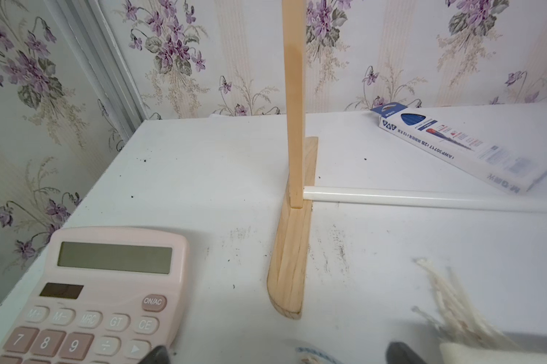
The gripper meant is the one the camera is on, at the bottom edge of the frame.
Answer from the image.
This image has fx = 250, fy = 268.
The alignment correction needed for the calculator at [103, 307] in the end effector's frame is 0.13 m left and 0.05 m down.
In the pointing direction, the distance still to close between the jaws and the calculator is 0.07 m.
